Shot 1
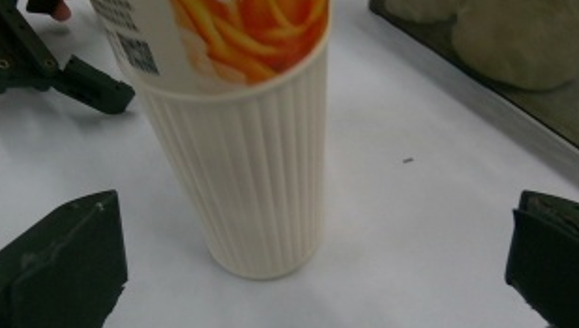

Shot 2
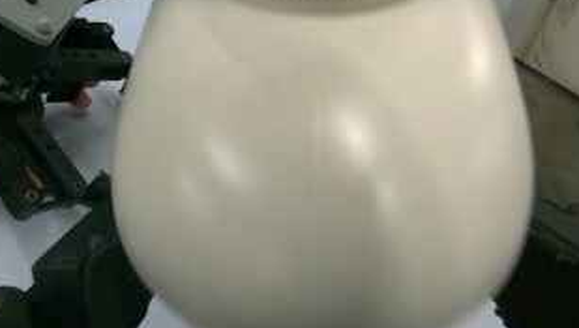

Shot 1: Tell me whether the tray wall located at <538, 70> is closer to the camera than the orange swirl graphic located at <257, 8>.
No
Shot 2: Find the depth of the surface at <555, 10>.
0.192 m
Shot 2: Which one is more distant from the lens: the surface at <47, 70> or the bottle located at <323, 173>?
The surface at <47, 70>
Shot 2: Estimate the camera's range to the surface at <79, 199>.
0.203 m
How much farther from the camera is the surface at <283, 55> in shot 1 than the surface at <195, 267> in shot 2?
0.044 m
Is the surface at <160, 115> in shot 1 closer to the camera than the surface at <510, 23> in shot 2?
Yes
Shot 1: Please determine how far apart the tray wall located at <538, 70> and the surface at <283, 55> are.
0.171 m
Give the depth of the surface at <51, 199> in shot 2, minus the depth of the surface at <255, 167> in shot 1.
0.070 m
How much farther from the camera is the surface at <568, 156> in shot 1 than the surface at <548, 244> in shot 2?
0.144 m
